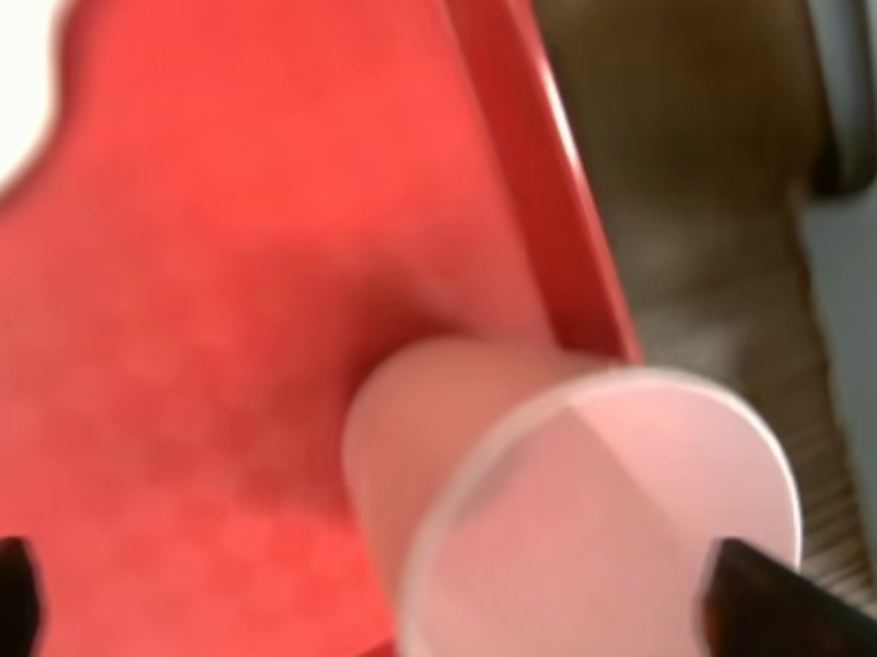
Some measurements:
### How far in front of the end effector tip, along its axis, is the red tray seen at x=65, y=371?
8.0 centimetres more.

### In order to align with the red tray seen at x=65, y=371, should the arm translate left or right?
Left, no doubt.

